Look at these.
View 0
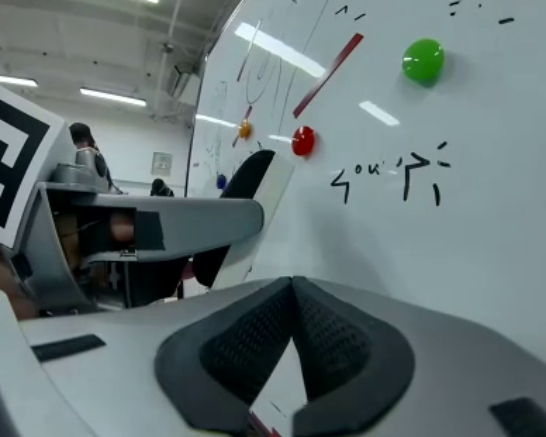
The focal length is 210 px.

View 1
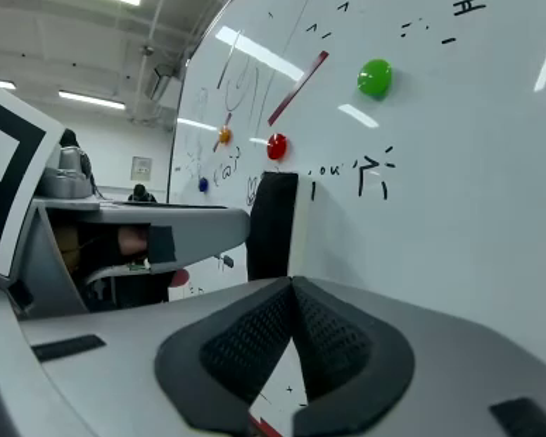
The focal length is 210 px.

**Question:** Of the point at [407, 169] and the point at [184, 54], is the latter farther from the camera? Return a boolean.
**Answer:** True

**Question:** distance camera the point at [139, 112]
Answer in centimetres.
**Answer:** 376.1

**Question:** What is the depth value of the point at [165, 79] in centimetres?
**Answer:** 242.1

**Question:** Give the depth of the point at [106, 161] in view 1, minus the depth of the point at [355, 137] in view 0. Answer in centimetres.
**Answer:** 376.5

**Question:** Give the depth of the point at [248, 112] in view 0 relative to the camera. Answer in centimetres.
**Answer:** 30.8

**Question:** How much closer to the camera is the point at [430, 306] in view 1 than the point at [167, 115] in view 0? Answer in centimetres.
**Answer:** 407.2

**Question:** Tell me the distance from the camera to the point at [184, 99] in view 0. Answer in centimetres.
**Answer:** 299.3

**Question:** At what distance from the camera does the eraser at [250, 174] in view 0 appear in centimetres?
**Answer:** 15.4

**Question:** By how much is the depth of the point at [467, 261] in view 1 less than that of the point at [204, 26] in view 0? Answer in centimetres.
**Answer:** 190.1

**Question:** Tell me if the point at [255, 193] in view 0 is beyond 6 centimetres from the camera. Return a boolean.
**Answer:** True

